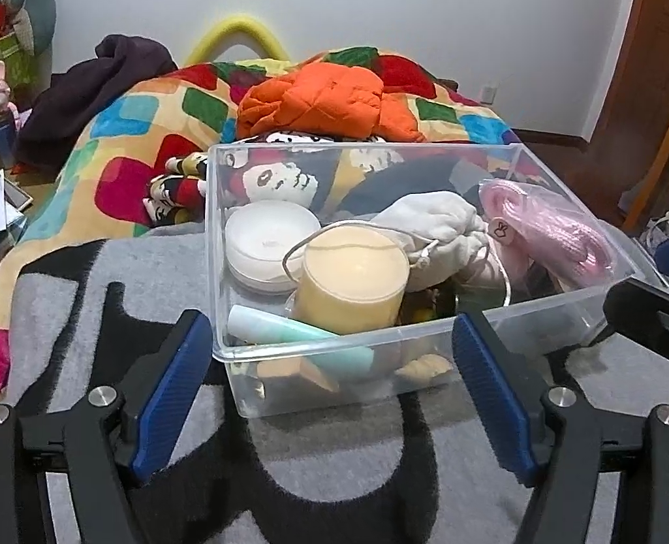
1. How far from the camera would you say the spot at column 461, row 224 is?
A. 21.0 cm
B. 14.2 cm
A.
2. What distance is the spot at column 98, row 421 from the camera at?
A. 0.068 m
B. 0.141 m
A.
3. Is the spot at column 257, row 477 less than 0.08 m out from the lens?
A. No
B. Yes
A.
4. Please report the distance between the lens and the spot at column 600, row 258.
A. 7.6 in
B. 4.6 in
A.
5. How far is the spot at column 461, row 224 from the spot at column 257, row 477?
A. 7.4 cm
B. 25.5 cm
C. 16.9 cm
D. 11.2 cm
C.
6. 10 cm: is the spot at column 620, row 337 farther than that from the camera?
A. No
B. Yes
B.
